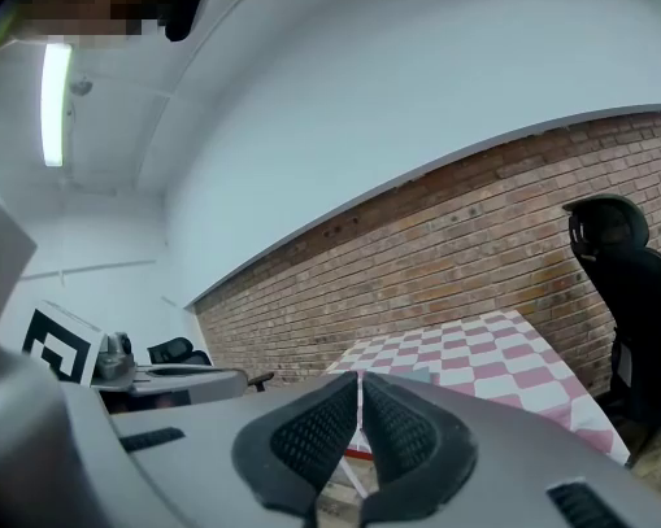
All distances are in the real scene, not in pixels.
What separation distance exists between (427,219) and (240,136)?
4.766ft

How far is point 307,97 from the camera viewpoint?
965mm

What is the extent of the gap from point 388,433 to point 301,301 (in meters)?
1.215

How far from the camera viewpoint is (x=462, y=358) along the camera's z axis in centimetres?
46.4

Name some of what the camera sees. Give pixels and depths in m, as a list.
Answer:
- checked cloth [469,347]: 0.505 m

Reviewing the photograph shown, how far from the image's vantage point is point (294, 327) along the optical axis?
4.321ft

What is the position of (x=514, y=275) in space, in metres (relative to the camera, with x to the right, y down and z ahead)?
(0.759, 0.040, 0.603)

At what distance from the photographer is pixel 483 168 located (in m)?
0.643

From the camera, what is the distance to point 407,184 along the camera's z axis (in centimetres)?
83.9

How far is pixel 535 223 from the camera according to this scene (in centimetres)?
54.1

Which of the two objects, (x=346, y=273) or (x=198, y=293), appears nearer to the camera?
(x=346, y=273)

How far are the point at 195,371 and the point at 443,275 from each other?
2.904 feet

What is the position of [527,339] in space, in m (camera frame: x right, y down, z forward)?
(0.561, 0.215, 0.372)

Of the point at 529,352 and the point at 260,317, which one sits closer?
the point at 529,352

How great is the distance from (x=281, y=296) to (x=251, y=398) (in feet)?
4.384

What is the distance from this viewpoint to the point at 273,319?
4.710ft

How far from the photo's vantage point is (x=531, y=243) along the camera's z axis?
556 mm

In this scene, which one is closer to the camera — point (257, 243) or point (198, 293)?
point (257, 243)
